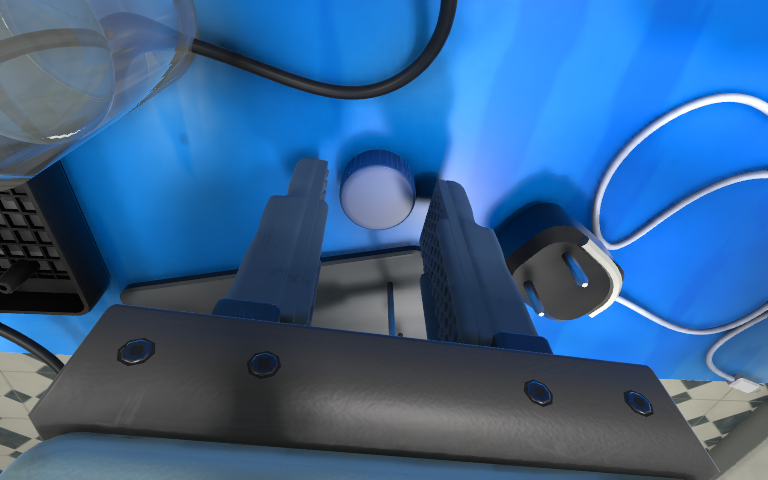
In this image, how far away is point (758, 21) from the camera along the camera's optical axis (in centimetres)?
13.2

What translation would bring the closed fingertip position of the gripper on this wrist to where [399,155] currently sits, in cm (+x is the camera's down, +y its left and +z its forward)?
(-1.9, -0.9, 0.5)

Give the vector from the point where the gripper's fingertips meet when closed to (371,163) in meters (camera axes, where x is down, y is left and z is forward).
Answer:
(-0.014, 0.002, -0.006)

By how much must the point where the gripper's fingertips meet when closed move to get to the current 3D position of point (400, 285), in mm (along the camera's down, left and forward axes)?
(36, -10, 38)

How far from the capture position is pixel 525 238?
0.523 ft

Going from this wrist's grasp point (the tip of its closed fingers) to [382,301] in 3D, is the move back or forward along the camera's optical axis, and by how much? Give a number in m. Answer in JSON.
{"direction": "forward", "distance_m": 0.044}

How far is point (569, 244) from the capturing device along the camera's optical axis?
15.4 centimetres

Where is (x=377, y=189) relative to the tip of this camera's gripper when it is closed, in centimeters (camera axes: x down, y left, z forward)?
(-0.5, 0.0, -0.2)

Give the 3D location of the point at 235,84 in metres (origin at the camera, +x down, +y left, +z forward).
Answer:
(-0.054, 0.052, 0.142)

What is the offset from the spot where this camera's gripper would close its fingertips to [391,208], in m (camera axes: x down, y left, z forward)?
(0.002, -0.006, 0.003)

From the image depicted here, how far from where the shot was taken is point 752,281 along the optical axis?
0.200 meters

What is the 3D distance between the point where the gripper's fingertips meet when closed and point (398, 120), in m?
0.031

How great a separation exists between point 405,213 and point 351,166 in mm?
27

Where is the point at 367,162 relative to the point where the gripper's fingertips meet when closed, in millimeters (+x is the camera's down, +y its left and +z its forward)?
(-14, 3, -5)

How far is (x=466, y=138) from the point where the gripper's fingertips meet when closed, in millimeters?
42

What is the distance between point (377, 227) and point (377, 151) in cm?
3.0

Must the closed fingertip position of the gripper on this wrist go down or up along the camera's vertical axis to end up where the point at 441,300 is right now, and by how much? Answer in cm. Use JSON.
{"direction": "down", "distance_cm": 3.2}

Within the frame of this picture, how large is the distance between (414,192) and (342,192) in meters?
0.027

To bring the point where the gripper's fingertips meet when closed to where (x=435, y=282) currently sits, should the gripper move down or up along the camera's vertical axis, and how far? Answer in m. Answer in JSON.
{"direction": "down", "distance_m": 0.027}

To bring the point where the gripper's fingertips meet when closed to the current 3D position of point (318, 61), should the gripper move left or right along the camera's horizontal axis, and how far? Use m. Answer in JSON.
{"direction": "left", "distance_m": 0.020}
